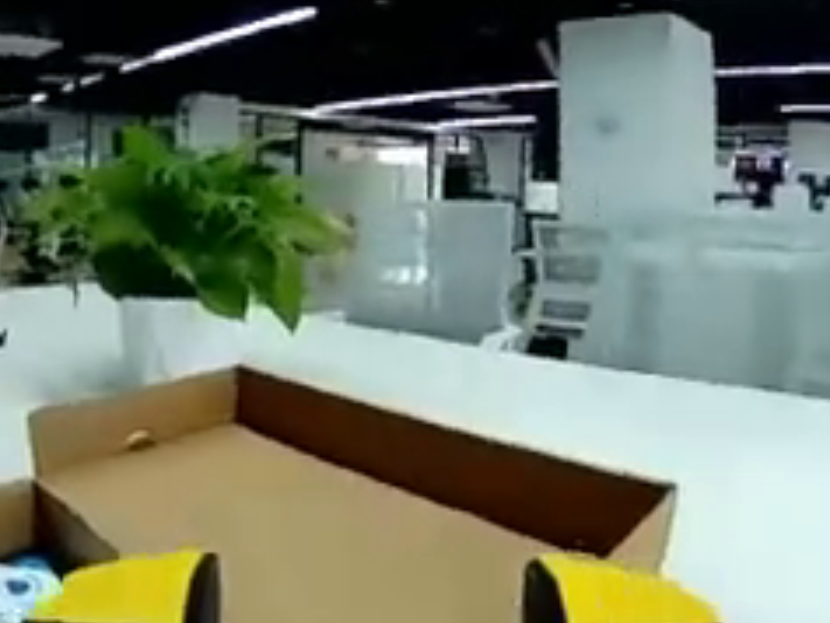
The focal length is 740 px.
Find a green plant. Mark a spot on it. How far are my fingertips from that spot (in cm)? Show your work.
Where the fingertips would meet: pixel (409, 531), depth ≈ 12.8 cm
Green plant: pixel (222, 232), depth ≈ 84.5 cm
Ahead = object depth - fingertip depth = 84.5 - 12.8 = 71.7 cm
Right of the fingertips ≈ -15.7 cm
Down from the fingertips ≈ -5.3 cm
Straight-line distance = sqrt(ahead^2 + right^2 + down^2) = sqrt(71.7^2 + (-15.7)^2 + (-5.3)^2) = 73.6 cm
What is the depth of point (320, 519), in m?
0.334
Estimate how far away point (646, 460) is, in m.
0.655
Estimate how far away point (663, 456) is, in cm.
66.3
